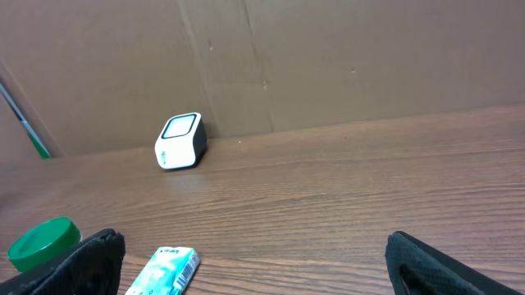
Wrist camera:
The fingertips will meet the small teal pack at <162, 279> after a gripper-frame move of 11 cm left, 18 cm down and 13 cm forward.
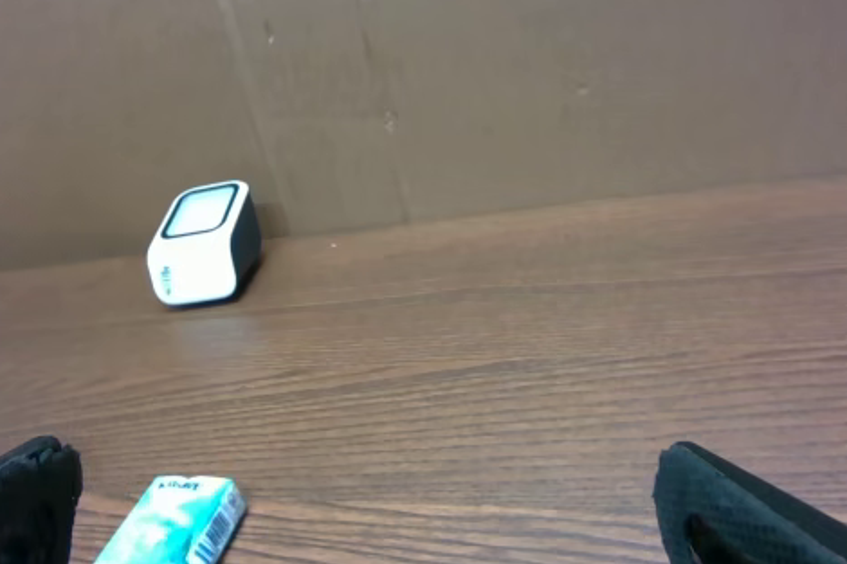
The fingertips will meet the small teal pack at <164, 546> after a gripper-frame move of 11 cm left, 18 cm down and 13 cm forward.
